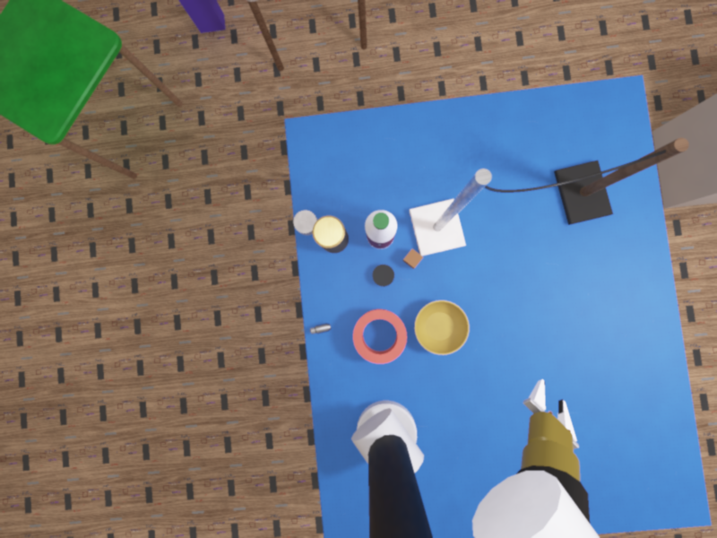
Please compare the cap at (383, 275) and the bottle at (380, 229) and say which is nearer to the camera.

the bottle

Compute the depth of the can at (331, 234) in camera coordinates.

81.5 centimetres

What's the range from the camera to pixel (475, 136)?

93.6 centimetres

